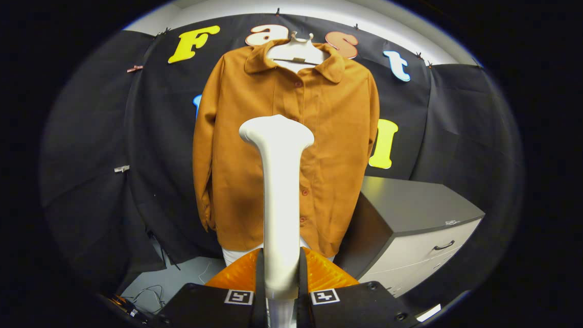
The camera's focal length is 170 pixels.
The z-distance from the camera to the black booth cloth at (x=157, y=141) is 26.5 inches.
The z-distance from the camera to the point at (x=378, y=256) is 9.8 inches.
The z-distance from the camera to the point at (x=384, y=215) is 11.0 inches.
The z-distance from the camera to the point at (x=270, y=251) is 4.3 inches.
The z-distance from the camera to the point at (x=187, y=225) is 34.7 inches.
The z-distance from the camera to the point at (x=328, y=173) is 15.0 inches.
